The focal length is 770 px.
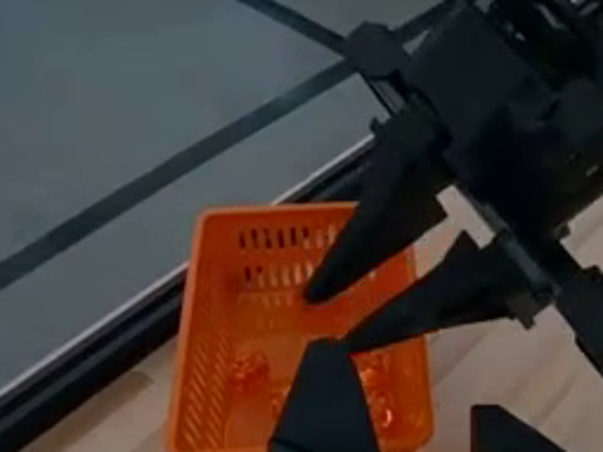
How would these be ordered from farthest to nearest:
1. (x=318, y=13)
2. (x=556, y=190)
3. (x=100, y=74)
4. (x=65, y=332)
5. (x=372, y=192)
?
(x=318, y=13)
(x=100, y=74)
(x=65, y=332)
(x=372, y=192)
(x=556, y=190)

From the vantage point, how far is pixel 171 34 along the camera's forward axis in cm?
240.9

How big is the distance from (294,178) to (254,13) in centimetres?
81.0

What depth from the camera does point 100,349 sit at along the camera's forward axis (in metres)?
0.428

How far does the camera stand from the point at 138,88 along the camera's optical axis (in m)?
2.211

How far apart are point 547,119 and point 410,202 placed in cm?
7.9

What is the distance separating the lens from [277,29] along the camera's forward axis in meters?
2.400

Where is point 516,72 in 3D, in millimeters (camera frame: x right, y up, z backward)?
(74, 53, -261)

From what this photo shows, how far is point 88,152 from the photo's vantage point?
6.630 ft

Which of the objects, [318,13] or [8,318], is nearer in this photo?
[8,318]

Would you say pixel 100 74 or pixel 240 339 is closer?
pixel 240 339

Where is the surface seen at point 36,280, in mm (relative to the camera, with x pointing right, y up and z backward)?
(-545, -120, -1708)

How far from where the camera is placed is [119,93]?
7.208 ft

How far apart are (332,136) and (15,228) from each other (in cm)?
76.6

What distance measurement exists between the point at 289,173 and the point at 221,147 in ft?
0.670

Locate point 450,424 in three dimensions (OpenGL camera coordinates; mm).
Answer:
(77, -102, -382)

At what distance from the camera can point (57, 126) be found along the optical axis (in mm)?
2104

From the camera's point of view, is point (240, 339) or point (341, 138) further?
point (341, 138)

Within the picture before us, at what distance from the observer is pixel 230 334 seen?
0.431 metres

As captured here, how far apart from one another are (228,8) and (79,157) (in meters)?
0.779

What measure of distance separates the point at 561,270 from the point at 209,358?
192 mm

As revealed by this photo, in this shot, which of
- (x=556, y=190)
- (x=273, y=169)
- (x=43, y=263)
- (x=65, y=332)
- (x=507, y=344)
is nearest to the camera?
(x=556, y=190)

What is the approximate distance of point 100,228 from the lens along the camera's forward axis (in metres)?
1.811
